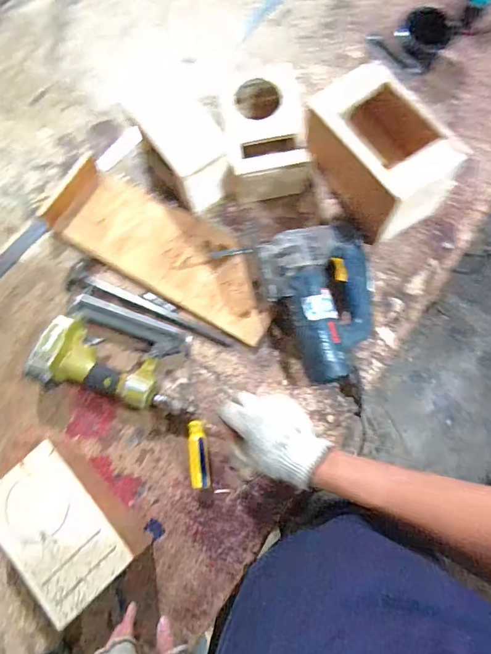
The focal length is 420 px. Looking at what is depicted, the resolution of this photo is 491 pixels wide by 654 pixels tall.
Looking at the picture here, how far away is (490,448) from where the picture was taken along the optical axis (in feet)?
4.122

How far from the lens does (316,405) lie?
63.1 cm

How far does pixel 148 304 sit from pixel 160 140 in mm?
254

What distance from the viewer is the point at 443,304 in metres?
1.366

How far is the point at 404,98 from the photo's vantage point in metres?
0.566

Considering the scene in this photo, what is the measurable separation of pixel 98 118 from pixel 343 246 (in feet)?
1.648

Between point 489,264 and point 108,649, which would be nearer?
point 108,649

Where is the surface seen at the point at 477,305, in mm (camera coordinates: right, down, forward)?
(761, -72, 1369)

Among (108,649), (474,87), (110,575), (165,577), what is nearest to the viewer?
(108,649)

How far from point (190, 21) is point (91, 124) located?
0.288 metres

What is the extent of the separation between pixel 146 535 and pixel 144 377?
0.737ft

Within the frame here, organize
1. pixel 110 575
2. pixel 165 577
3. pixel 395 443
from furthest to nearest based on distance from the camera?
pixel 395 443, pixel 165 577, pixel 110 575

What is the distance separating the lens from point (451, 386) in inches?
51.93

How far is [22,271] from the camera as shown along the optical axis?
701 millimetres

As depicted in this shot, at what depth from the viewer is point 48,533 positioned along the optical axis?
53.5 centimetres

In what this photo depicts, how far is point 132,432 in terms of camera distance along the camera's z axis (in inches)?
25.15

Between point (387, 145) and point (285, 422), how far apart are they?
1.407 ft

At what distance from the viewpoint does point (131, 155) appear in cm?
73.6

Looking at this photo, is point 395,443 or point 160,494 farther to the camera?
point 395,443

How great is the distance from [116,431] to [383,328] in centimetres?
44.7

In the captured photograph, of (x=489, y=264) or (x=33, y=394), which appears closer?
(x=33, y=394)

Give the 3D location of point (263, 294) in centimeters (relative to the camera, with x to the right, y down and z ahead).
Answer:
(2.6, -4.9, 61.8)

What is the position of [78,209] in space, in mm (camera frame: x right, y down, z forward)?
(-279, -197, 696)
